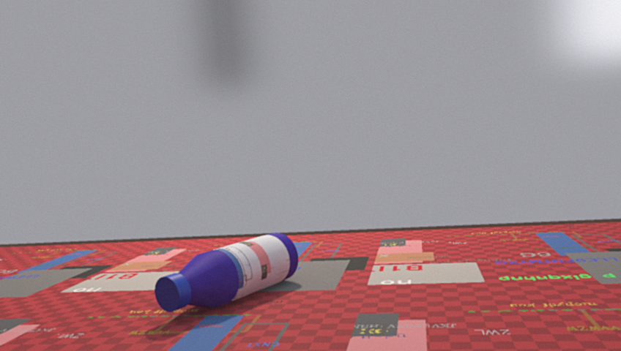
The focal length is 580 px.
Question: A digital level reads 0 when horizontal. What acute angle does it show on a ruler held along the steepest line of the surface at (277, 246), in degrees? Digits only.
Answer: 48

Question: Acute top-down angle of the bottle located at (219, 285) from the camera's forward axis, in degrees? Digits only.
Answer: 35

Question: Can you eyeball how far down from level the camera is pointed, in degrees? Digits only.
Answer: 4

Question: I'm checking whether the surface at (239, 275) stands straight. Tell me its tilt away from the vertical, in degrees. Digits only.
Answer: 7

